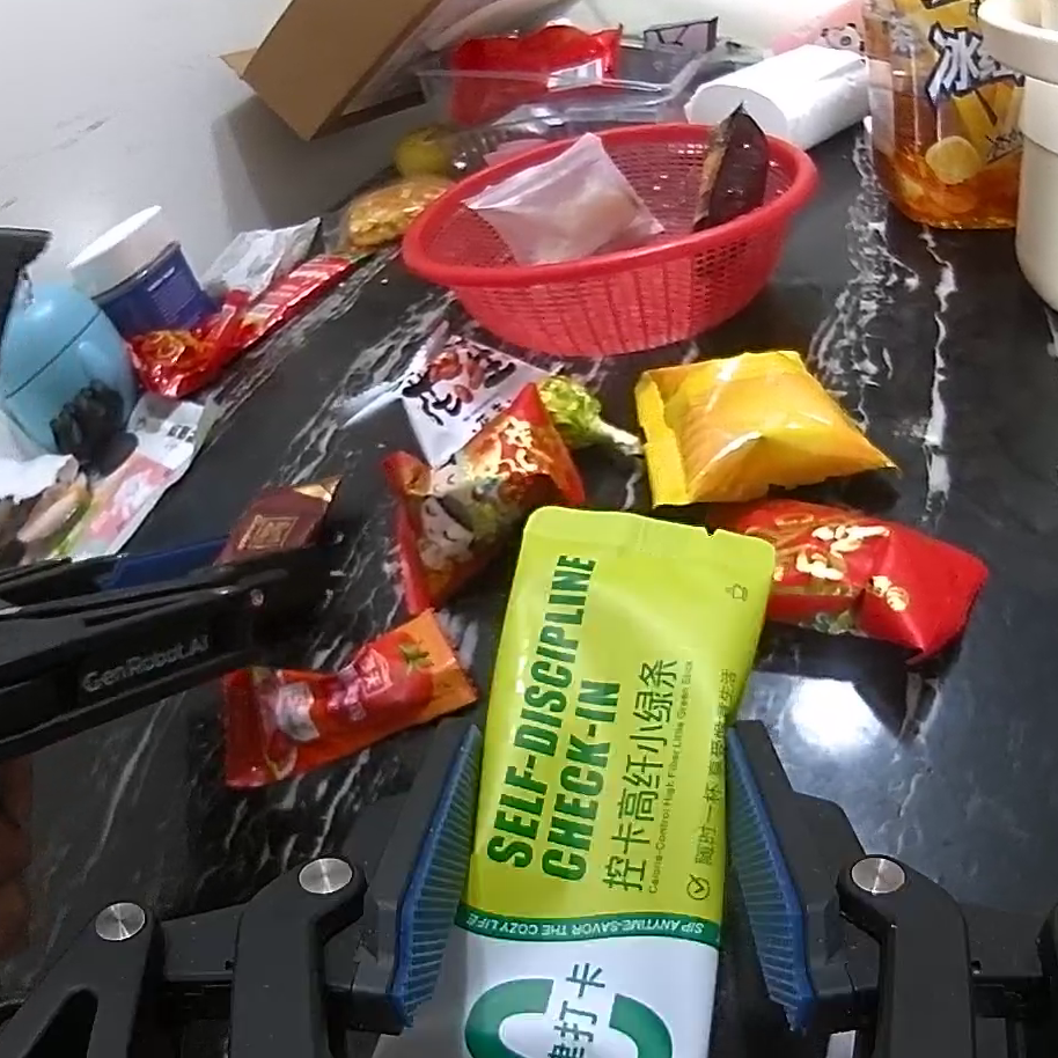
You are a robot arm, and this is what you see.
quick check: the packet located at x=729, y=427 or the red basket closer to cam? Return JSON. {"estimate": "packet"}
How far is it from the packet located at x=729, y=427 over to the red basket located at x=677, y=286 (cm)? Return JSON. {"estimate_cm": 7.8}
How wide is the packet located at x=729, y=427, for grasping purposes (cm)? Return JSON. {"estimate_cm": 6.0}
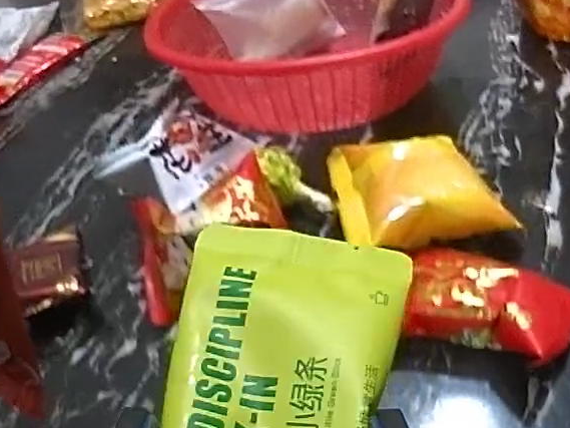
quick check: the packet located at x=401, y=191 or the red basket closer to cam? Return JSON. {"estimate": "packet"}
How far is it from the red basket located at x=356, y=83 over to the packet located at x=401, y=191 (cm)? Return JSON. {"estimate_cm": 7.5}
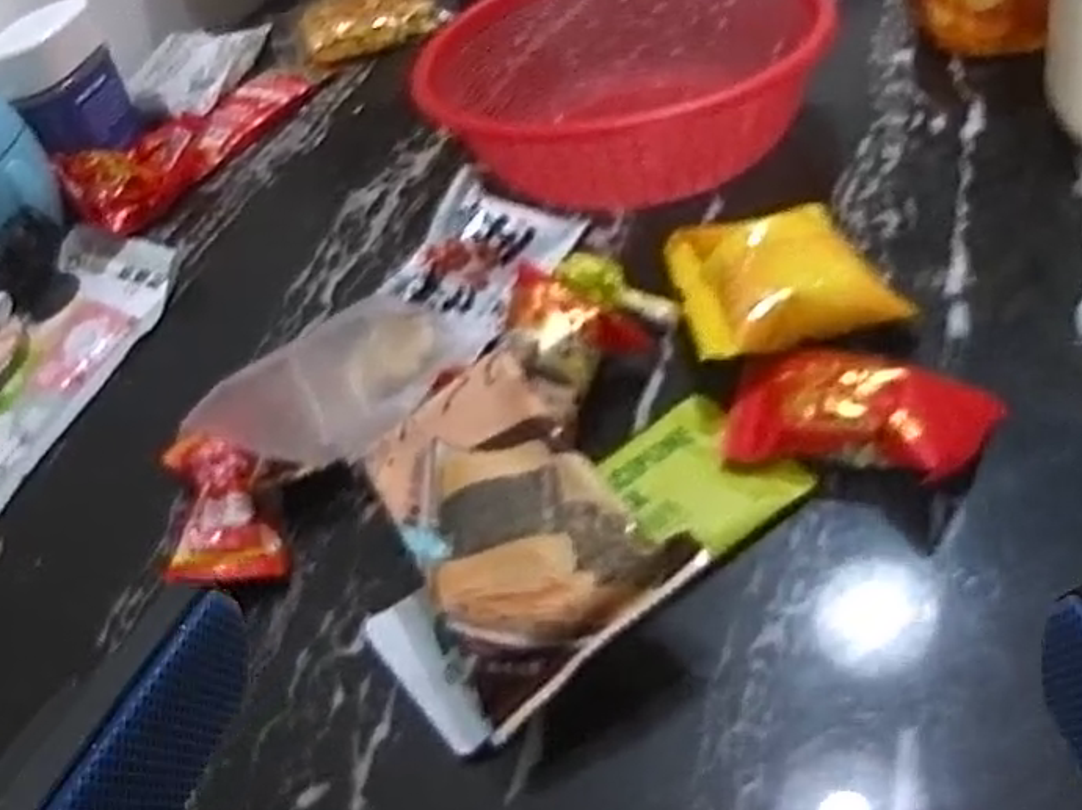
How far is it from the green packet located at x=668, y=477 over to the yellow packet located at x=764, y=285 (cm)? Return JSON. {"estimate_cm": 6.7}
